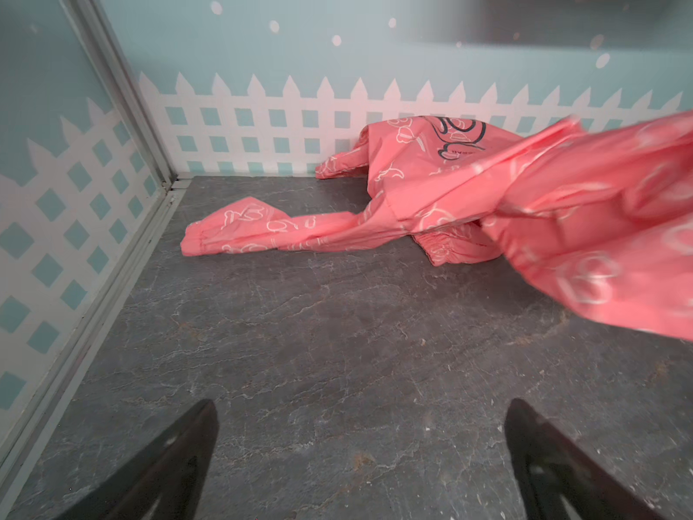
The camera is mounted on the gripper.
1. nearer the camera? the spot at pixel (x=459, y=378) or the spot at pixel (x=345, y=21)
spot at pixel (x=459, y=378)
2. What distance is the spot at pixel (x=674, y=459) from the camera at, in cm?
28
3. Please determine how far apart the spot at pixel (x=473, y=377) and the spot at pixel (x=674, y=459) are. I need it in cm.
20
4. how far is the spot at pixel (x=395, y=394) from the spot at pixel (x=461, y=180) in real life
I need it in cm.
23
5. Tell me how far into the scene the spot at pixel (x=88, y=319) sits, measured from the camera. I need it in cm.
41
